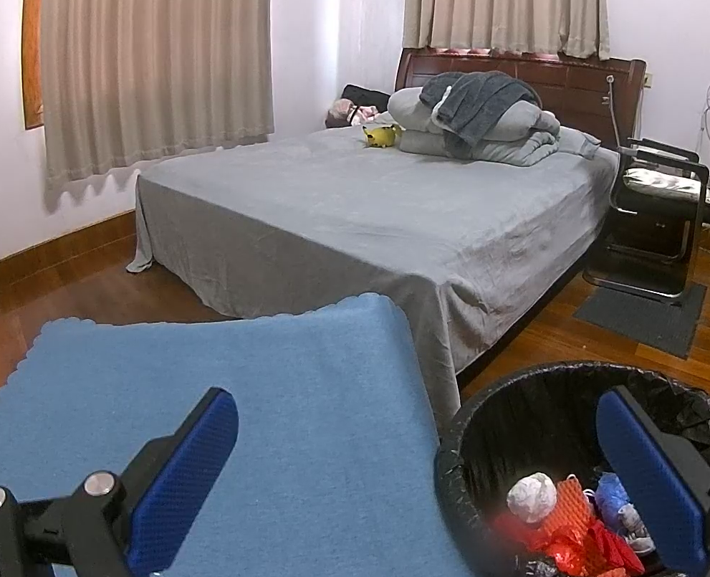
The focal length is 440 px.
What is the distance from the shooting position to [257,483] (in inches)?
15.25

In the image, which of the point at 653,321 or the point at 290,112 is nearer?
the point at 653,321

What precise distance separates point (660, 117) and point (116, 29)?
3.18 metres

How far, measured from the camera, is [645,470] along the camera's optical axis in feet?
0.25

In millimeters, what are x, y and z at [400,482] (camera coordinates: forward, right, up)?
(383, 38, -181)

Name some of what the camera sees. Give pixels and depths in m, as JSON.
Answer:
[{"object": "blue cloth", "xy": [243, 390], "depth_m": 0.507}, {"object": "trash bin", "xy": [466, 448], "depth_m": 0.411}]

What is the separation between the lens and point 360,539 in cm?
33.0

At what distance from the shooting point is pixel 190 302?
1.77 m

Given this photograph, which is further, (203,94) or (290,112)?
(290,112)

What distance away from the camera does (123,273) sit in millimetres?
2072

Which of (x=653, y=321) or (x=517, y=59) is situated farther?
(x=517, y=59)

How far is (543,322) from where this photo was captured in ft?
4.96

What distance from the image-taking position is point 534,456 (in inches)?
18.60

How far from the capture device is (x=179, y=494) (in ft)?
0.28

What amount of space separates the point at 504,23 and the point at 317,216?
2.18 metres

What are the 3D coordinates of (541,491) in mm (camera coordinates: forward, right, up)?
(424, 201, -231)

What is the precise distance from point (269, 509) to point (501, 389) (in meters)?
0.28

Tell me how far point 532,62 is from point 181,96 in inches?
86.87
